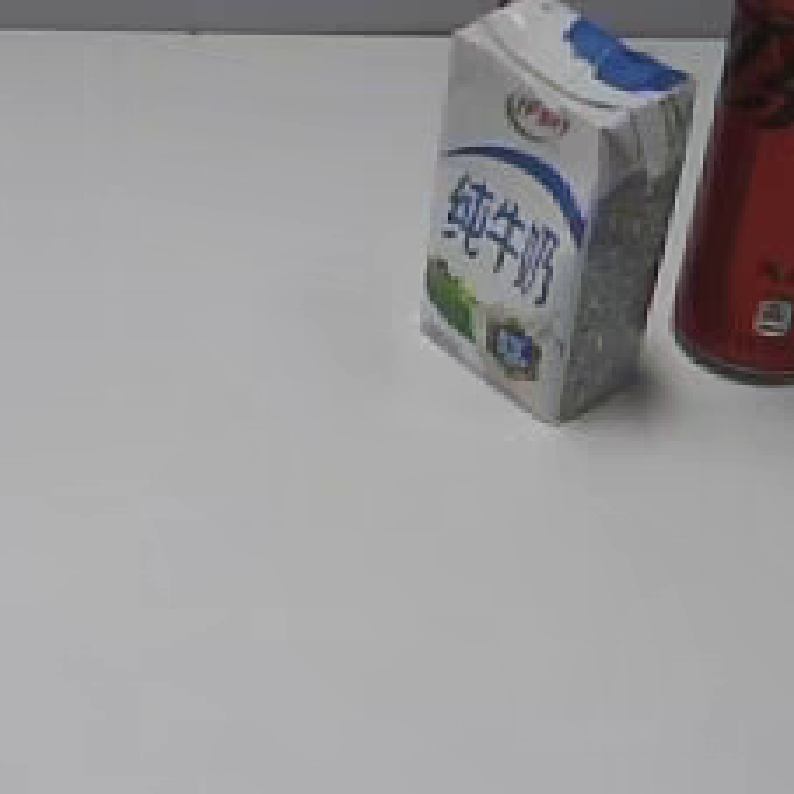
Question: Jaw opening for the milk carton near (561,124) (centimeters)? Leave out the unit.
Answer: 6.8

Question: What's the distance from my viewpoint to the milk carton near (561,124) (centimeters)? Leave out the unit.
Answer: 44.8

Question: How long do you think the milk carton near (561,124) is (centimeters)? Leave out the unit.
Answer: 11.1

